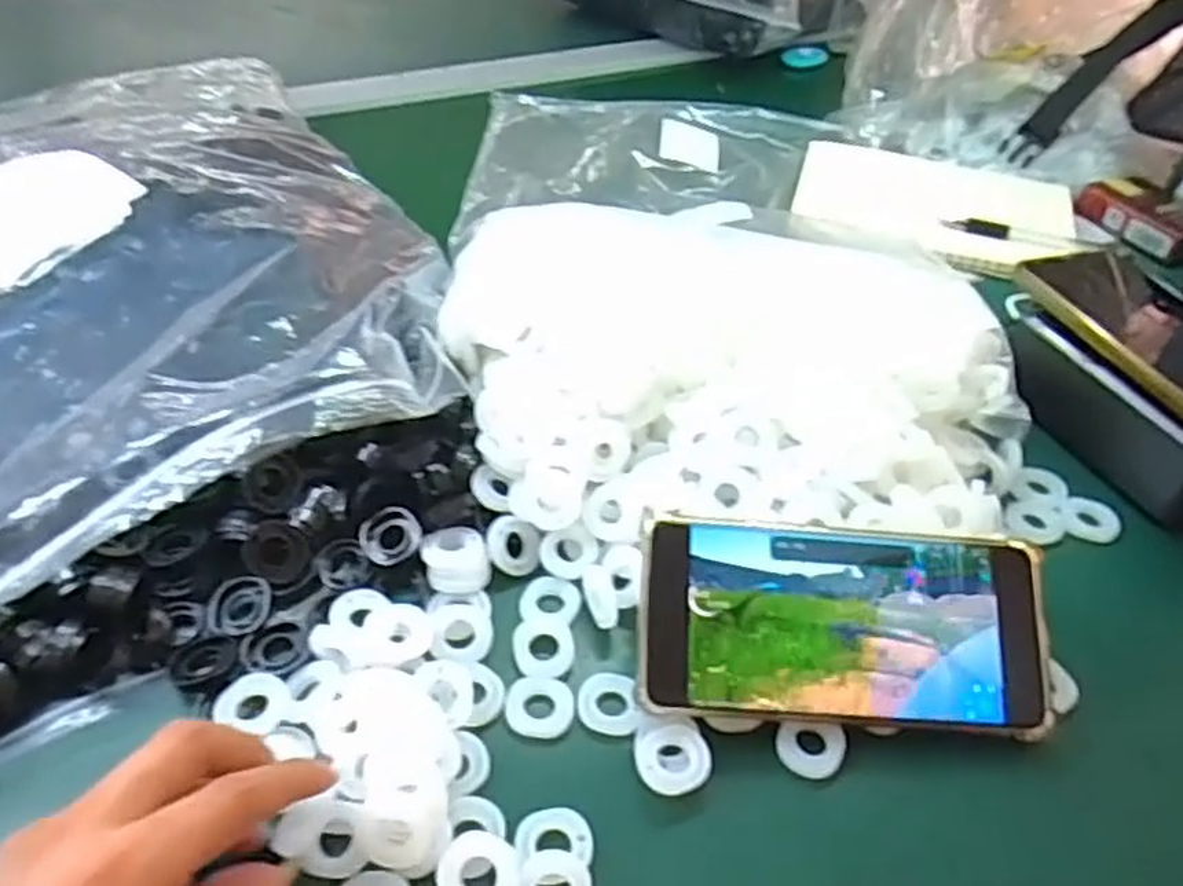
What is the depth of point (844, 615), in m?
0.357
